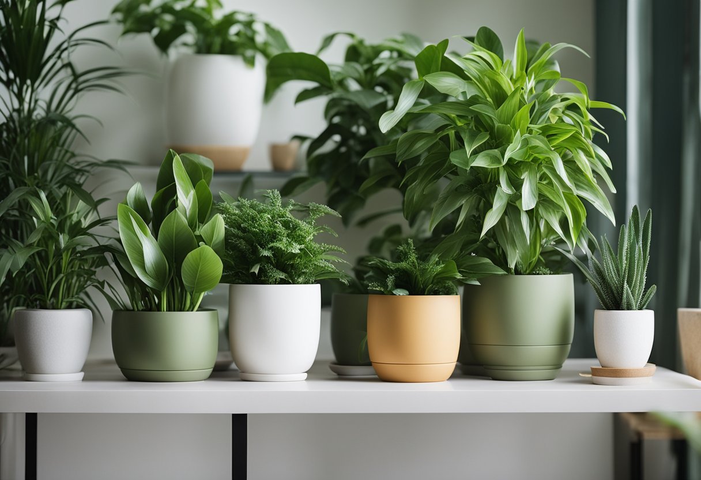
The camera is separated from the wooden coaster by 1.57 m.
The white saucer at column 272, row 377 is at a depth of 1.58 m.
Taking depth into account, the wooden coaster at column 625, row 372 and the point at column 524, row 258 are 0.24 m apart.
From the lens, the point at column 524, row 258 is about 1.62 m away.
